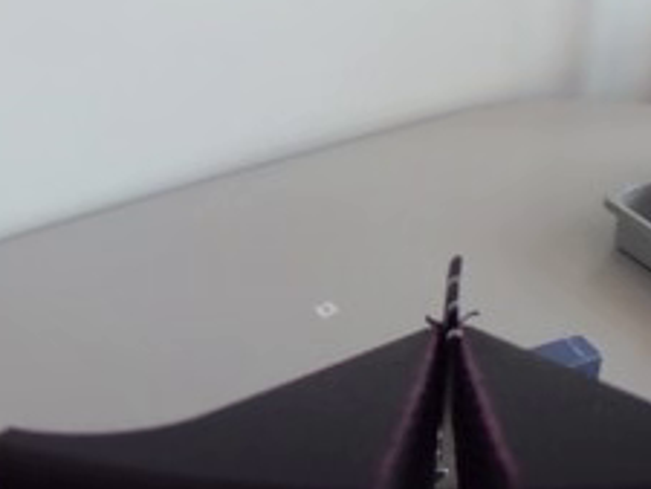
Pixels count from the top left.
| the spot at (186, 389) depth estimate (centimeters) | 53 |
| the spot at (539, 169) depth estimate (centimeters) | 79 |
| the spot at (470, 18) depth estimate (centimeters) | 86 |
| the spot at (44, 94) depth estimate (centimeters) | 65 |
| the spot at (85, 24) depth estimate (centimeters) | 63 |
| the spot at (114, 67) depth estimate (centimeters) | 67 |
